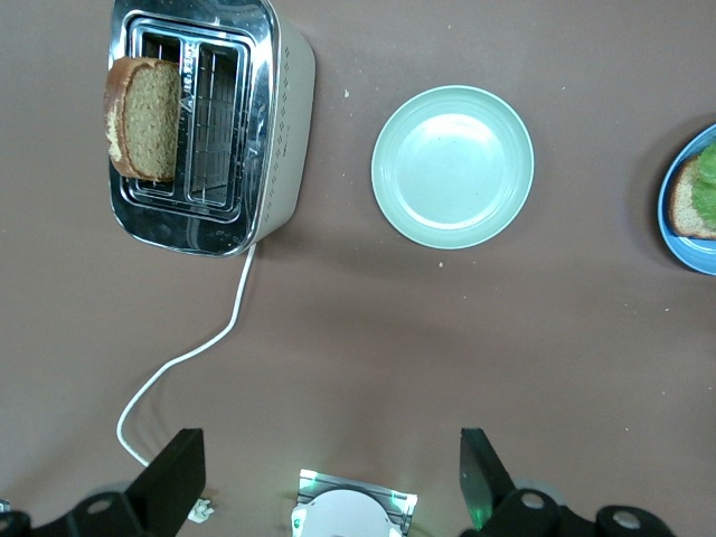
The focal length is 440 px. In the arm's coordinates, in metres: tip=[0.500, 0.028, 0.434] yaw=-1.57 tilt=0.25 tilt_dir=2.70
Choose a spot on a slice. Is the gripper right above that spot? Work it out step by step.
Slice: at (142, 90)
Where the gripper would land: (388, 221)
Gap right in the picture ≈ -0.197 m
Gap up in the picture ≈ 0.149 m
Picture right, in the arm's axes = (cos(yaw), sin(yaw)) = (cos(-1.57), sin(-1.57)) = (0.001, -1.000)
Picture up, in the arm's axes = (-sin(yaw), cos(yaw)) = (1.000, 0.001)
Move = gap right × picture right + gap up × picture up = -0.197 × (0.001, -1.000) + 0.149 × (1.000, 0.001) = (0.149, 0.197) m
New position = tip + move = (0.500, 0.028) + (0.149, 0.197) = (0.649, 0.225) m
Length of the move = √(0.149² + 0.197²) = 0.247 m
Lined up (within 0.02 m)? 0.247 ≥ 0.02, so no
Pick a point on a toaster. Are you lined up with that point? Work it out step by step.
Toaster: at (247, 66)
Where the gripper would land: (388, 221)
Gap right in the picture ≈ -0.113 m
Gap up in the picture ≈ 0.167 m
Picture right, in the arm's axes = (cos(yaw), sin(yaw)) = (cos(-1.57), sin(-1.57)) = (0.001, -1.000)
Picture up, in the arm's axes = (-sin(yaw), cos(yaw)) = (1.000, 0.001)
Move = gap right × picture right + gap up × picture up = -0.113 × (0.001, -1.000) + 0.167 × (1.000, 0.001) = (0.167, 0.113) m
New position = tip + move = (0.500, 0.028) + (0.167, 0.113) = (0.667, 0.141) m
Length of the move = √(0.167² + 0.113²) = 0.202 m
Lined up (within 0.02 m)? 0.202 ≥ 0.02, so no
